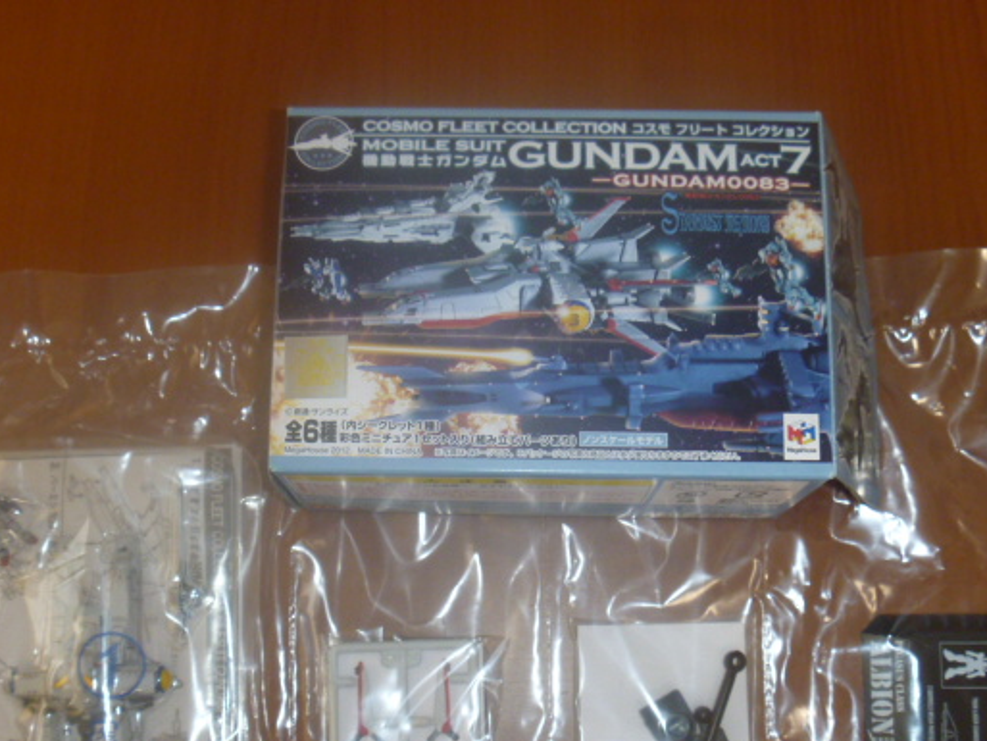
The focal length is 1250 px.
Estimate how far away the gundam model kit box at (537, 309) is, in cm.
34.8
